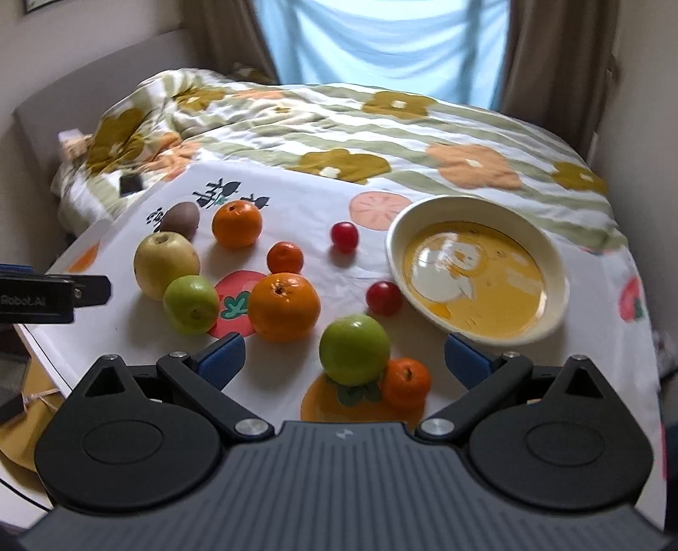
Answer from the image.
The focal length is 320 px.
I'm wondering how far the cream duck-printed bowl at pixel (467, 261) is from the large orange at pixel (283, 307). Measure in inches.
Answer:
They're about 7.9in apart.
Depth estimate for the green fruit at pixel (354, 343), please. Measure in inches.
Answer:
I'd say 8.7in.
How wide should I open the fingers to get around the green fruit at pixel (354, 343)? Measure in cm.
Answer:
5.3cm, roughly.
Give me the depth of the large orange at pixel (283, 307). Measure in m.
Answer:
Its depth is about 0.241m.
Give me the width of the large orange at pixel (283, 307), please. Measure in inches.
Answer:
I'd estimate 2.4in.
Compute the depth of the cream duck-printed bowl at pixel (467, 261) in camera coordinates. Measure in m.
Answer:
The camera is 0.323m from the cream duck-printed bowl at pixel (467, 261).
